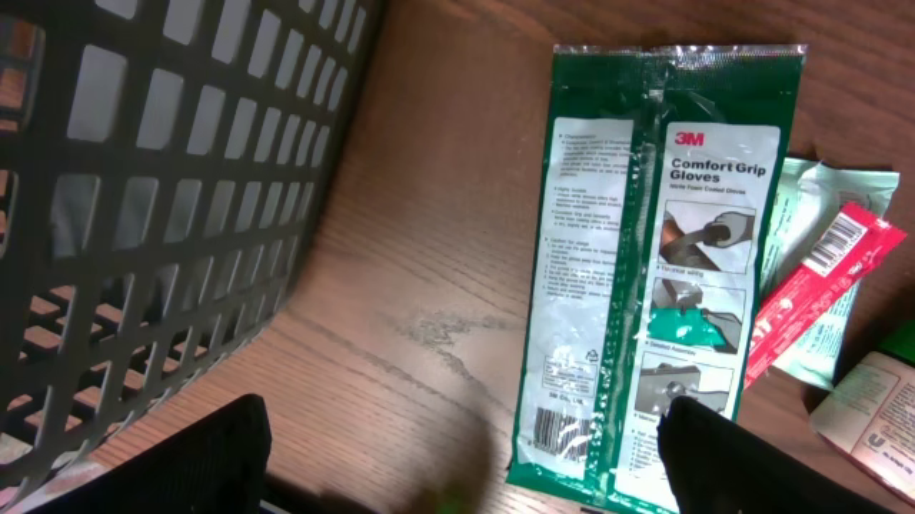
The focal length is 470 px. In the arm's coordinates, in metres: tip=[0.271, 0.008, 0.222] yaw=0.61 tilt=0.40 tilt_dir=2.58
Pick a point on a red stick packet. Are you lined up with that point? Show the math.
Red stick packet: pixel (859, 240)
Spot straight below the gripper: (512, 278)
Error right in the picture ≈ 0.187 m
Error up in the picture ≈ 0.032 m
Picture right, in the arm's axes = (cos(yaw), sin(yaw)) = (cos(0.61), sin(0.61)) = (0.820, 0.573)
Picture up, in the arm's axes = (-sin(yaw), cos(yaw)) = (-0.573, 0.820)
Move = error right * picture right + error up * picture up = 0.187 * (0.820, 0.573) + 0.032 * (-0.573, 0.820) = (0.135, 0.133) m
Target = tip + move = (0.271, 0.008) + (0.135, 0.133) = (0.406, 0.141) m
Length of the move = sqrt(0.135^2 + 0.133^2) = 0.190 m
Lined up (within 0.02 m)? 0.190 >= 0.02, so no
